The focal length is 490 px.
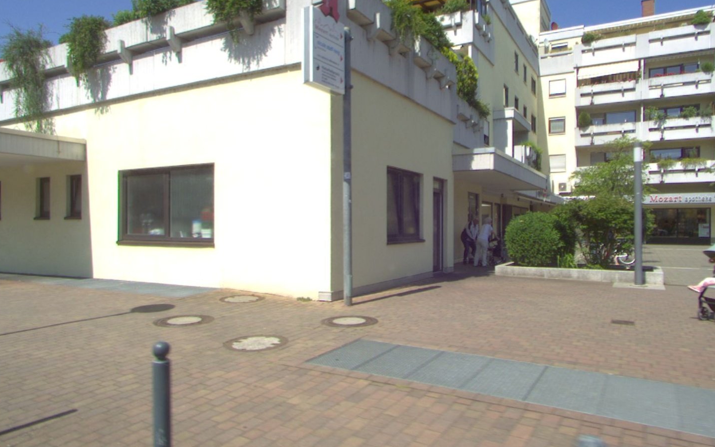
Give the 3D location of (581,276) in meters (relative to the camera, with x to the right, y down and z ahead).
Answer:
(5.39, 1.22, 11.55)

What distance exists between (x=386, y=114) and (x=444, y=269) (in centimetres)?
485

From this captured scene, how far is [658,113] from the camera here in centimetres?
3097

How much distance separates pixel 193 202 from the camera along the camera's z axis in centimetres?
993

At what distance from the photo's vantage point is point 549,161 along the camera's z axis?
119 feet

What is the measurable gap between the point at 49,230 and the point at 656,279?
568 inches

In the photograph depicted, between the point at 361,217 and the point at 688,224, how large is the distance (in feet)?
113

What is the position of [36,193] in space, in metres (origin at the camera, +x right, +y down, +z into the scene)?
(-8.06, -0.74, 12.64)

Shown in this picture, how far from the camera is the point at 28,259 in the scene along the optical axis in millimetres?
12837

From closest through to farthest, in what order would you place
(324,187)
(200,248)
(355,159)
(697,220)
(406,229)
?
(324,187) → (355,159) → (200,248) → (406,229) → (697,220)

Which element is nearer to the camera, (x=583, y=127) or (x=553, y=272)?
(x=553, y=272)

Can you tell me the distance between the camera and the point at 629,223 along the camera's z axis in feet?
36.8

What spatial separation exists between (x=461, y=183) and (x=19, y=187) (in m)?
13.0

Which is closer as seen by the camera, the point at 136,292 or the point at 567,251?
the point at 136,292

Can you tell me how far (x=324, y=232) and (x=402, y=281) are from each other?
2.91 meters

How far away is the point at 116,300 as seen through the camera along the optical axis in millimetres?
8325

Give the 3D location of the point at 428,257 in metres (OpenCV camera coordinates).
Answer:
(1.72, 0.78, 11.70)

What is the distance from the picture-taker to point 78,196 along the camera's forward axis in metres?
12.0

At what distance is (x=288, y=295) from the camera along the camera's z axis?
8.54 meters

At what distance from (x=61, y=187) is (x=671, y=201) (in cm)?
3271

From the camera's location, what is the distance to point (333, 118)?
26.8ft

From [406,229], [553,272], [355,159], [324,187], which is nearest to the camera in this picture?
[324,187]

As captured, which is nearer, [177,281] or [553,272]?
[177,281]
